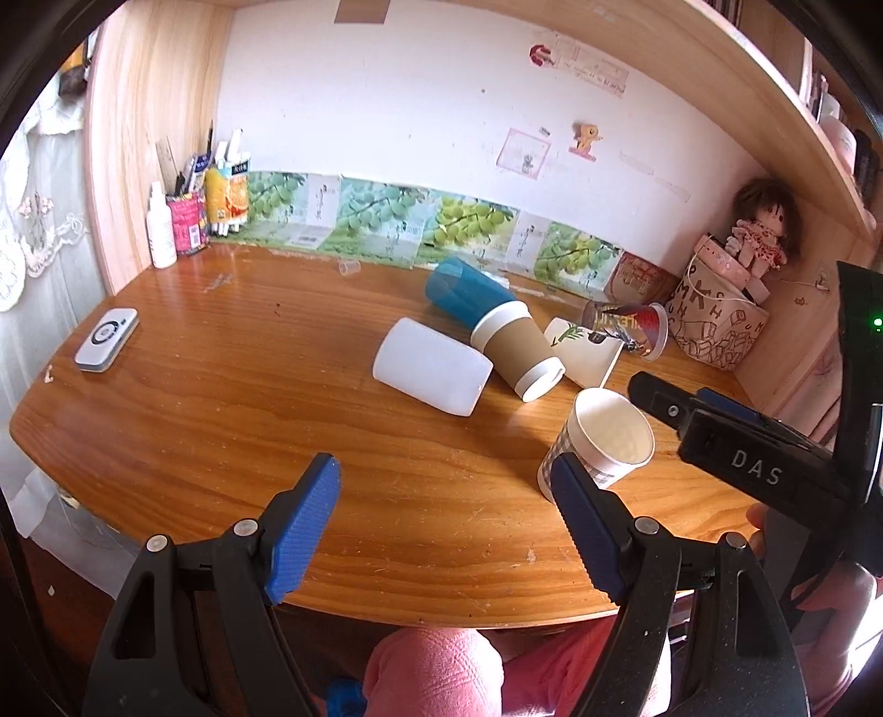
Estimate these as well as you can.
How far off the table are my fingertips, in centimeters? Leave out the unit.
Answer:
11.6
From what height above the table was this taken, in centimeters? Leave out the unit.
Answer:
22.7
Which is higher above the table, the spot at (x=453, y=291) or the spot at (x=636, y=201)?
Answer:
spot at (x=636, y=201)
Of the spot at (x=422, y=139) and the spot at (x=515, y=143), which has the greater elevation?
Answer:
spot at (x=515, y=143)
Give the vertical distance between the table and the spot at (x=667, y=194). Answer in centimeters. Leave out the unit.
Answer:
24.1
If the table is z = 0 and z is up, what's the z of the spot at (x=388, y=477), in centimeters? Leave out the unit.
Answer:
0.0
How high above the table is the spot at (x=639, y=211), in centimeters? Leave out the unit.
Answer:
18.3
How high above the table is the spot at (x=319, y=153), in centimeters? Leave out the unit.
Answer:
13.6
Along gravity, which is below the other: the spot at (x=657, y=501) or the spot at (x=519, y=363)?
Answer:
spot at (x=657, y=501)
